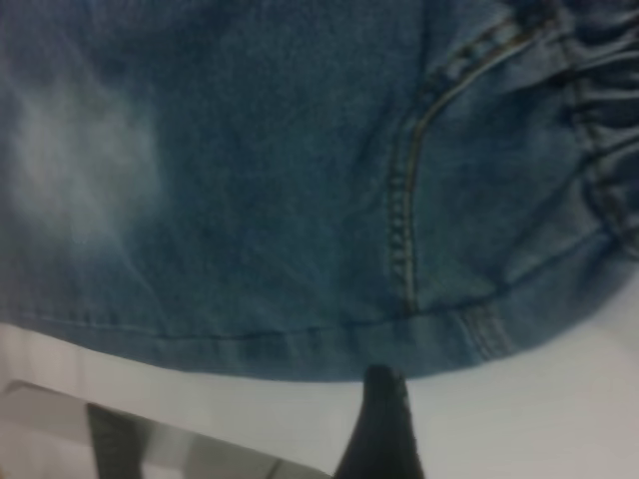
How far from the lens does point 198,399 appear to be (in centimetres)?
37.4

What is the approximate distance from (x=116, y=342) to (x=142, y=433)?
0.067 meters

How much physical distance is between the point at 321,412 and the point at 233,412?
6.9 centimetres

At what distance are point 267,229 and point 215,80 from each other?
3.06 inches

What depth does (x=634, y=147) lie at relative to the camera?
200 mm

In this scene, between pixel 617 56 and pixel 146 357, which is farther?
pixel 146 357

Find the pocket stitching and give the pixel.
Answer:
[405,199]

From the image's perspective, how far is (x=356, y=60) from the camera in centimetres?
25.0

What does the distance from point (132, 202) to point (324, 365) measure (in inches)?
6.21

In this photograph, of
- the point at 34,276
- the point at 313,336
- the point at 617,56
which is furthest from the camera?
the point at 34,276

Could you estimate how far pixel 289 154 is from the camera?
282 millimetres

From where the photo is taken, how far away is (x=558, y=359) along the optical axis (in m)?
0.228

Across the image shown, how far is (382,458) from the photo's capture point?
89mm

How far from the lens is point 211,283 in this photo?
335 mm

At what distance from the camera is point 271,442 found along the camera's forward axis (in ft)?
1.111

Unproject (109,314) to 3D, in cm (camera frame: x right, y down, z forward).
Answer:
(-13.7, 4.7, 41.0)

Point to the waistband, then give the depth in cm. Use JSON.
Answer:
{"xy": [599, 131], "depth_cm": 20.6}

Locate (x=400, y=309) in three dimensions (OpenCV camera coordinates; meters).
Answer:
(0.037, 0.028, 0.262)

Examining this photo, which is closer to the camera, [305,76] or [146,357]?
[305,76]
